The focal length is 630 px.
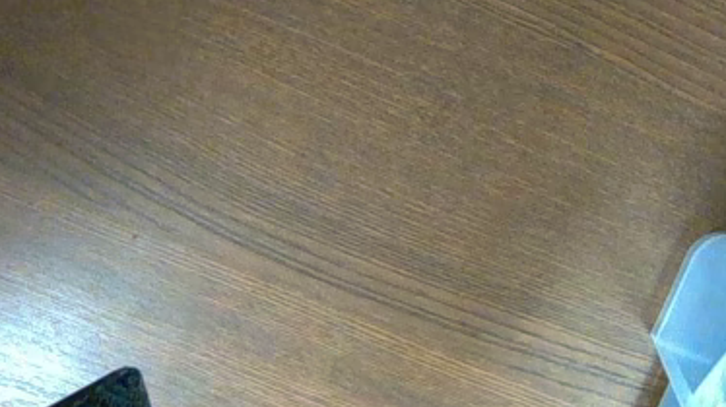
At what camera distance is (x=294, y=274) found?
349 millimetres

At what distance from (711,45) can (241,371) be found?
0.303m

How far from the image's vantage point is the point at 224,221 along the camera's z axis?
349mm

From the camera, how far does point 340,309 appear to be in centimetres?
34.8

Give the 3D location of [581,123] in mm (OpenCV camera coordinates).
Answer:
(111, -41, 309)

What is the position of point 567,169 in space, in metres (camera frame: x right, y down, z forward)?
(0.106, -0.017, 0.314)

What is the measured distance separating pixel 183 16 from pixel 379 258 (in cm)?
15.9

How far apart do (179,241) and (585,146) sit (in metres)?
0.220

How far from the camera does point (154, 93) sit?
342mm

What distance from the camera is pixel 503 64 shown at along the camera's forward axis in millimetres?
310

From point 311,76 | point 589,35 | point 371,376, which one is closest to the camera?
point 589,35

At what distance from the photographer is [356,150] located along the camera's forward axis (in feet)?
1.084

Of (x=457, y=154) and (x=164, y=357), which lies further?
(x=164, y=357)

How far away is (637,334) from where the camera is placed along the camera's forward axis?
324 millimetres

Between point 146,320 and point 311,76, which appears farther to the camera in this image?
point 146,320

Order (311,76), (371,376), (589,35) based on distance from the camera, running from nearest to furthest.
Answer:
(589,35), (311,76), (371,376)

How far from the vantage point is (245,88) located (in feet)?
1.096

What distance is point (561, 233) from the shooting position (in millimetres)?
321

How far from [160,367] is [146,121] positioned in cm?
13.5

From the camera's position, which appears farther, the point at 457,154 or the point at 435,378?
the point at 435,378

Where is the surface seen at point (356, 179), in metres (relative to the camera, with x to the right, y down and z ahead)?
(-0.003, -0.013, 0.333)

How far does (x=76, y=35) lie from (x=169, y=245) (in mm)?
117

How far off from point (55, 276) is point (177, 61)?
13.6cm
